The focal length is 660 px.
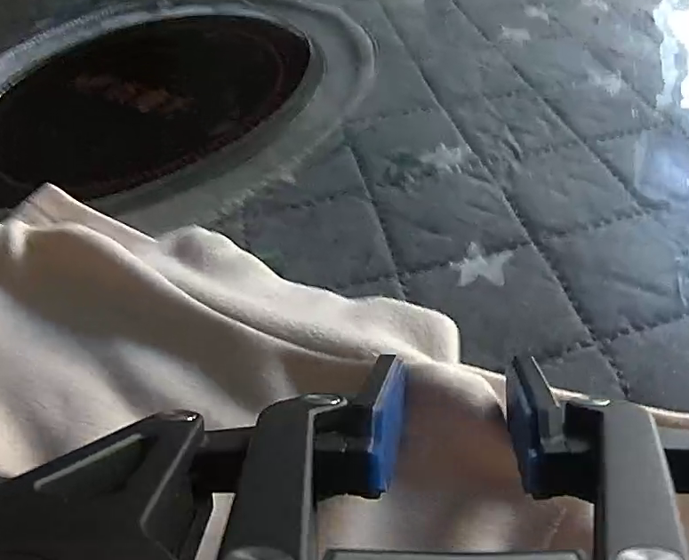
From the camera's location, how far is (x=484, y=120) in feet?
1.03

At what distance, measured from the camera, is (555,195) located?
0.878 ft

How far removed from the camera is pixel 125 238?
241 mm

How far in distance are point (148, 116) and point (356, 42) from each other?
137 millimetres

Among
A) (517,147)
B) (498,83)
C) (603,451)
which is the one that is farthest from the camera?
(498,83)

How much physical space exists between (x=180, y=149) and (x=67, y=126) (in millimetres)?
90

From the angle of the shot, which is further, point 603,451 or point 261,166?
point 261,166

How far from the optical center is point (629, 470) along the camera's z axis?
2.80 inches

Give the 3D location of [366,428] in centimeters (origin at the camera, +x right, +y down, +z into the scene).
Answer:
(0.3, 2.2, 9.6)

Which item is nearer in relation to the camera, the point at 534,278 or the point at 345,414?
the point at 345,414

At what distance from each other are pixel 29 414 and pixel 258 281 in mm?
81

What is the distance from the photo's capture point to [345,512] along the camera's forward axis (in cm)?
14.7

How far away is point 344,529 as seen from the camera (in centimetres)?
14.5

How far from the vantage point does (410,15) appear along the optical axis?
1.373ft

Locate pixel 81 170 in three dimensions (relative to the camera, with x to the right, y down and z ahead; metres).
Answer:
(-0.139, -0.053, 0.323)

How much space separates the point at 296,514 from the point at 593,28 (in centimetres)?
40.6

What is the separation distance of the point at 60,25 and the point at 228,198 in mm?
318

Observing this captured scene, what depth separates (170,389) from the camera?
16.8cm

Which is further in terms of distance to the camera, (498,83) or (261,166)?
(498,83)

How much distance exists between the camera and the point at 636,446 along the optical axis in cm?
7.6

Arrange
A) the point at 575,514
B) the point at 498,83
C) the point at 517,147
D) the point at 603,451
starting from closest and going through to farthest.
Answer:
the point at 603,451, the point at 575,514, the point at 517,147, the point at 498,83

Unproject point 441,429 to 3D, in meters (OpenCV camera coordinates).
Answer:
(0.021, 0.035, 0.148)

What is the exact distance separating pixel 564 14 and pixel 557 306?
10.80 inches
